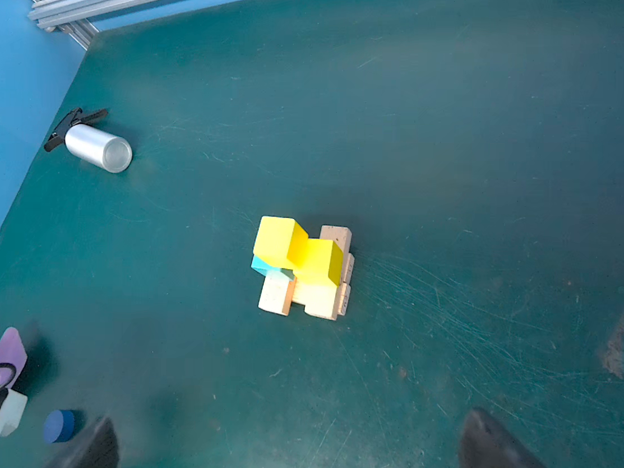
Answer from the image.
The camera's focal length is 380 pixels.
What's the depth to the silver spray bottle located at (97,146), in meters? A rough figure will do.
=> Approximately 0.49 m
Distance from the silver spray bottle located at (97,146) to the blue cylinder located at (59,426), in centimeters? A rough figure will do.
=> Approximately 32 cm
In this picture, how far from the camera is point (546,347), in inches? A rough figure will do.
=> Approximately 11 in
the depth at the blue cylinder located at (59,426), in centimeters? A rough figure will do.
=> Approximately 39 cm
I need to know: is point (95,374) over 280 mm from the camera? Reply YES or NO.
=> YES
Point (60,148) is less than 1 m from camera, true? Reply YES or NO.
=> YES
